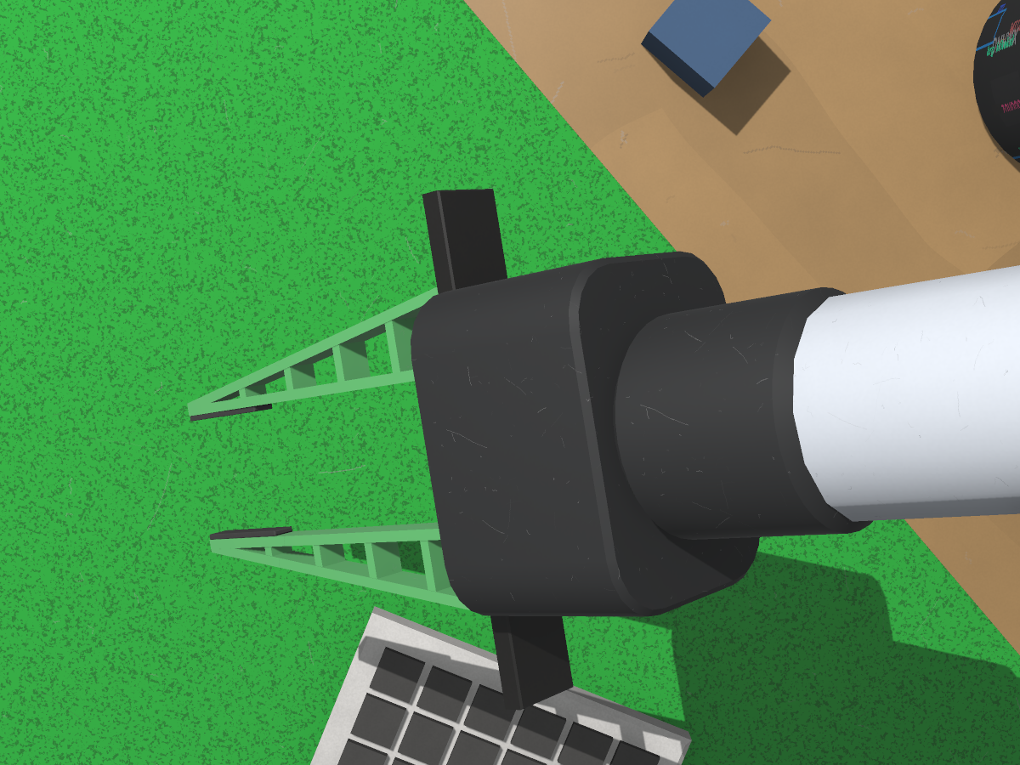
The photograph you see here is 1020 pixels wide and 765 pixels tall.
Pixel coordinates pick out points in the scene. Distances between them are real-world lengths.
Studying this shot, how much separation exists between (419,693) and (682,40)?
257mm

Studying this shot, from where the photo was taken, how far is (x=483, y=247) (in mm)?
347

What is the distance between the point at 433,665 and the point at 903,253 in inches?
9.22

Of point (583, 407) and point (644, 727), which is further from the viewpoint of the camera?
point (644, 727)

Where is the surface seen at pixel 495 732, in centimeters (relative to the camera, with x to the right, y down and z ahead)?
(-0.5, 13.1, 53.4)

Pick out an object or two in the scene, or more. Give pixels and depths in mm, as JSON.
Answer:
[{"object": "cube", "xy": [705, 38], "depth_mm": 498}]

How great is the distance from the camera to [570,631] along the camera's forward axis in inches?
21.58

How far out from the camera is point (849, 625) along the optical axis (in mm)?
548

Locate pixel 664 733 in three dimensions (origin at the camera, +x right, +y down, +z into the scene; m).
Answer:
(0.058, 0.132, 0.538)

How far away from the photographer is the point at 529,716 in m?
0.53

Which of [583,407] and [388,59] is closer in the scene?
[583,407]

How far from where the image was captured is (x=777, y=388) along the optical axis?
267 millimetres

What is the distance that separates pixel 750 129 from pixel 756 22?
4.6 centimetres

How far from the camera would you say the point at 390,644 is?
0.53m

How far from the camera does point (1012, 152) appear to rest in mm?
520

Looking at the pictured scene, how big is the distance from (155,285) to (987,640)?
13.57 inches

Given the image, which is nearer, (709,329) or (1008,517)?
(709,329)

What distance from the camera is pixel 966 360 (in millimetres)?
244
